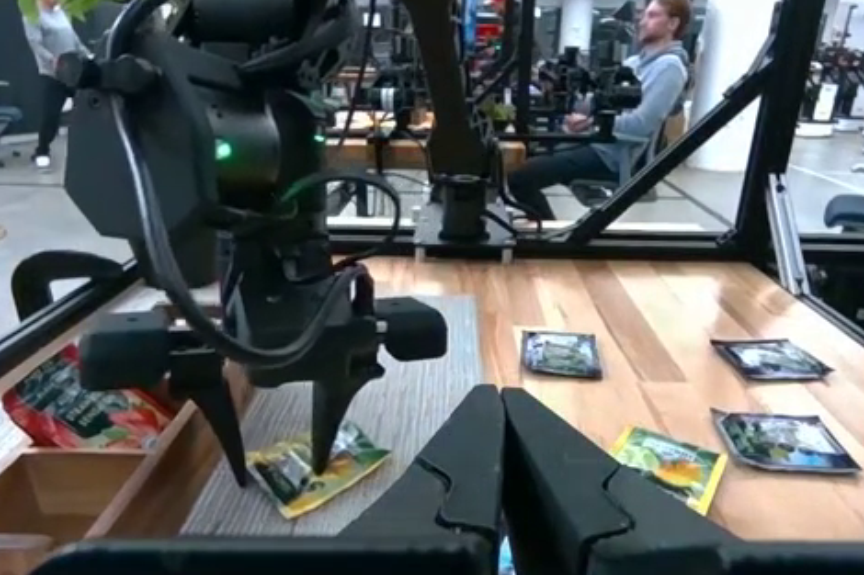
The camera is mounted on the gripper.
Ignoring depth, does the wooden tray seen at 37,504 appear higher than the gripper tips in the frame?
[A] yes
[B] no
[B]
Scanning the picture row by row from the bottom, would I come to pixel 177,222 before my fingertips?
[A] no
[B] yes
[A]
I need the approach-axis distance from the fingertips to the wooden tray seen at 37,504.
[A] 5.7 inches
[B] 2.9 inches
[A]
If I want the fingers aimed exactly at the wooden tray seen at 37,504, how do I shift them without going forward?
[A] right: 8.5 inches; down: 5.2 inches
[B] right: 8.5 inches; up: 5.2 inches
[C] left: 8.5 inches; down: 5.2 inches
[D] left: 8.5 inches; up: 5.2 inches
[C]
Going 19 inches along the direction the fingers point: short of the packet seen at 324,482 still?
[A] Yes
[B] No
[B]
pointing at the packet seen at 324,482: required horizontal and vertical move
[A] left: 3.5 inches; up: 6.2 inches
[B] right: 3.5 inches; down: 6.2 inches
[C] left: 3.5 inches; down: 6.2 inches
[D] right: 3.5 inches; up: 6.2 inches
[C]
